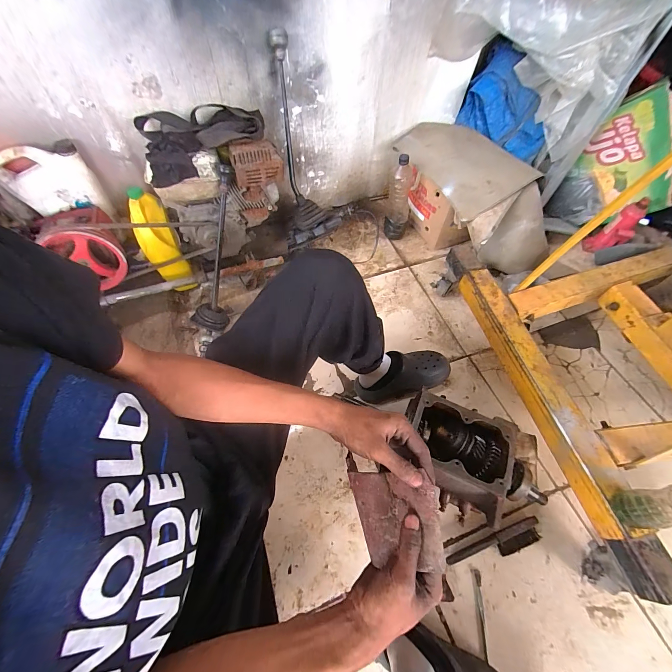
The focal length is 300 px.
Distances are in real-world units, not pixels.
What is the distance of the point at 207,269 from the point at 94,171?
1.359 feet

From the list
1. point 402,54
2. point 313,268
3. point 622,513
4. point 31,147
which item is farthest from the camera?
point 402,54

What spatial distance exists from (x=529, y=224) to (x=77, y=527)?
1.24m

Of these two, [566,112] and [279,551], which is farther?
[566,112]

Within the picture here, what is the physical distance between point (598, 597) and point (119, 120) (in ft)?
5.38

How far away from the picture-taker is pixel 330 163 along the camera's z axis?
1142 mm

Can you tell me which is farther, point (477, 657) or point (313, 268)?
point (477, 657)

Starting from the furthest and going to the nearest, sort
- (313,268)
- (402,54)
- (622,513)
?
(402,54) > (622,513) > (313,268)

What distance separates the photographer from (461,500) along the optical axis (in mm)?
609

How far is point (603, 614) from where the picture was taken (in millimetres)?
624

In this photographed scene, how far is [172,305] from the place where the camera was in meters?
1.01

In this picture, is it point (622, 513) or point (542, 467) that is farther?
point (542, 467)

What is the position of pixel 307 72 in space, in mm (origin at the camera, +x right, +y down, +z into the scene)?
(-85, -779, 881)

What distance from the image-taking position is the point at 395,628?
0.923 feet

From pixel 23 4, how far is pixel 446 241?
4.107ft

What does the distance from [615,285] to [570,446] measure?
565mm

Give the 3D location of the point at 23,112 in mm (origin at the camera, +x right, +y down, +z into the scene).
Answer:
(-781, -558, 743)

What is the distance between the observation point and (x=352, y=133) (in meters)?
1.08

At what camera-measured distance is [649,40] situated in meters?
0.81

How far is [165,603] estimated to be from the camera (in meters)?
0.26

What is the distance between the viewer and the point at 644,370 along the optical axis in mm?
927

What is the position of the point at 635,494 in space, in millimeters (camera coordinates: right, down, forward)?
(546, 288, 542)

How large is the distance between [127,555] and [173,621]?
0.315 feet
